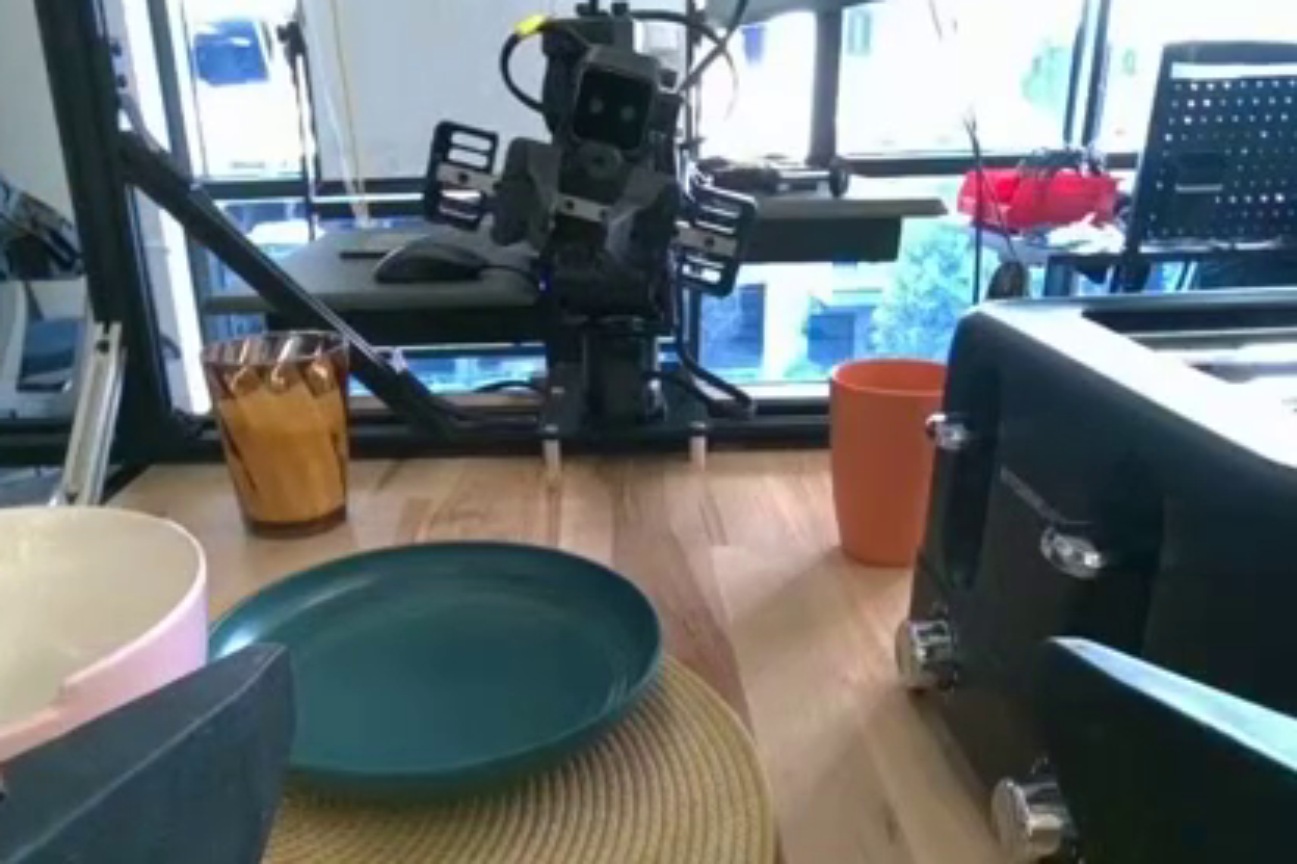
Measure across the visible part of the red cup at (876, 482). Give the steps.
Real span ≈ 11.2 cm
Edge pixels: (869, 563), (889, 361)
Span in pixels = √((889 − 869)² + (563 − 361)²) = 203 px
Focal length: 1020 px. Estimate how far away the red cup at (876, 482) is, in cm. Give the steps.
Distance from the camera = focal length × real span ÷ span in pixels = 1020 × 11.2 ÷ 203 = 56.3 cm
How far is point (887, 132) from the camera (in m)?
3.457
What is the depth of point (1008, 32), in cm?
331.1
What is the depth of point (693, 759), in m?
0.399
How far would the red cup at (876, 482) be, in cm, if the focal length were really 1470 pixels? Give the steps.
Distance from the camera = focal length × real span ÷ span in pixels = 1470 × 11.2 ÷ 203 = 81.1 cm
